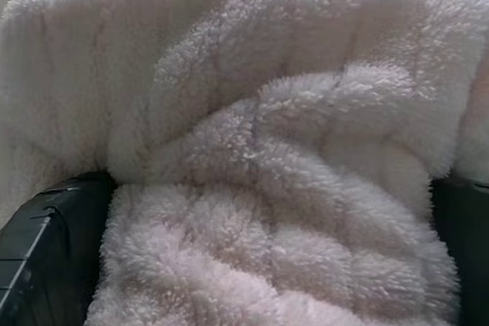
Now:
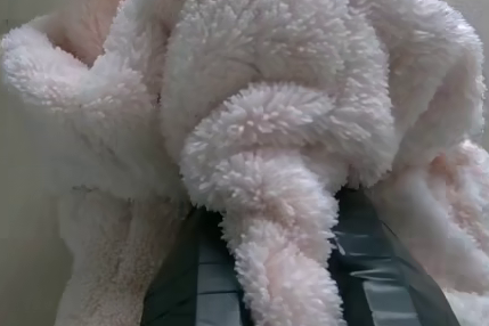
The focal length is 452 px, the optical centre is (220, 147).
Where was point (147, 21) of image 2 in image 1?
moved
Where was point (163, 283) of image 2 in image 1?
on the gripper
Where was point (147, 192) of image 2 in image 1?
moved
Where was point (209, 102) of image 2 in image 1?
moved
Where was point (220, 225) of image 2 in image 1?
on the gripper
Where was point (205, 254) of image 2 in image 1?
on the gripper
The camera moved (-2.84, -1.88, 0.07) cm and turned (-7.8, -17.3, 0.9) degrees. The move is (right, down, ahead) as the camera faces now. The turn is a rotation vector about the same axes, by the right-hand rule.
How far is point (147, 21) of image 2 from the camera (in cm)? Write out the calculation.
Same point in image 1: it moved, so can't triangulate
Estimated depth ≈ 7.4 cm
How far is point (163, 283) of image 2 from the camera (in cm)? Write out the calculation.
Same point in image 1: it moves with the camera, so can't triangulate
Estimated depth ≈ 6.4 cm
